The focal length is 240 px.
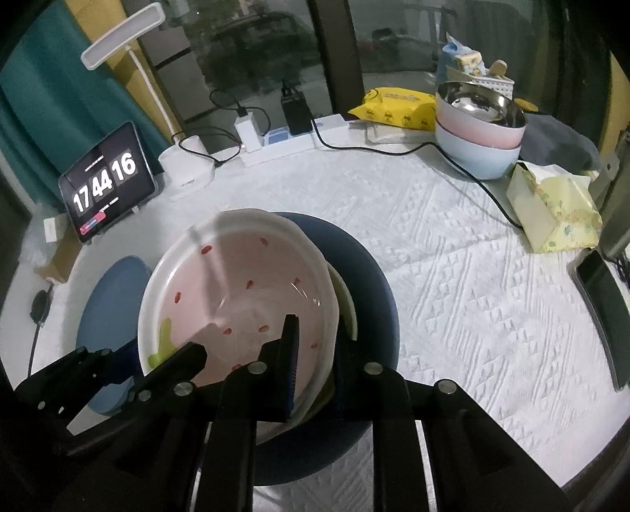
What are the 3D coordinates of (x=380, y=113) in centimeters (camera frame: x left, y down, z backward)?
(-10.4, -21.8, -31.2)

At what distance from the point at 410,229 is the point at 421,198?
5.2 centimetres

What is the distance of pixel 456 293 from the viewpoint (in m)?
0.180

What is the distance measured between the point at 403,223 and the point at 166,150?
0.432m

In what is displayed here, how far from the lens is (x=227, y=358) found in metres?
0.148

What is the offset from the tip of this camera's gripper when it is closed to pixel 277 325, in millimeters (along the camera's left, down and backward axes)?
(23, 7, -19)

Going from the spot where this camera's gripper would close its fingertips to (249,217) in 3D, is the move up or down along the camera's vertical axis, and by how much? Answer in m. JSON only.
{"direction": "up", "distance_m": 0.058}

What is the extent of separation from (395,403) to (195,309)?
0.450 ft

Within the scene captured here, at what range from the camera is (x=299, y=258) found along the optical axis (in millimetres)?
119

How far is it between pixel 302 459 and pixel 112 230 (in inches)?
20.93

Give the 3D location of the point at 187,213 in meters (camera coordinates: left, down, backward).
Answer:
(0.196, -0.068, -0.341)

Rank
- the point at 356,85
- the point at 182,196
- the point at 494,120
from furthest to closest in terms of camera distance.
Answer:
the point at 356,85
the point at 182,196
the point at 494,120

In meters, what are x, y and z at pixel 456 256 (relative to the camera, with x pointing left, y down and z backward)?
(-0.136, -0.001, -0.200)

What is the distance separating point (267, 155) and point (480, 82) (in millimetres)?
366

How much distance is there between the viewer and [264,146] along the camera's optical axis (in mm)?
361

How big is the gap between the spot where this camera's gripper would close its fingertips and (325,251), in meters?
0.041

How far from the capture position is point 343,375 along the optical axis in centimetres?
7.7

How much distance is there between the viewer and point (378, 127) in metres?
0.337

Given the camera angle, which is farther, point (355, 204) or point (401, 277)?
point (355, 204)

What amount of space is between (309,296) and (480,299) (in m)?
0.151

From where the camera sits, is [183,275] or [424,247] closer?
[183,275]

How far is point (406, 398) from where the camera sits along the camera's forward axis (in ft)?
0.204

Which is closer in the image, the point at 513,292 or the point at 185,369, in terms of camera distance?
the point at 185,369

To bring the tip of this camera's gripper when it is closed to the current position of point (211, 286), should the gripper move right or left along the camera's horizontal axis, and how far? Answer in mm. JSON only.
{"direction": "left", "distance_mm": 69}

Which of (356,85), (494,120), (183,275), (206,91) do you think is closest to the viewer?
(183,275)

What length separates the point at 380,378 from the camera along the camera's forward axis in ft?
0.243

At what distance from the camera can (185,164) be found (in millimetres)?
370
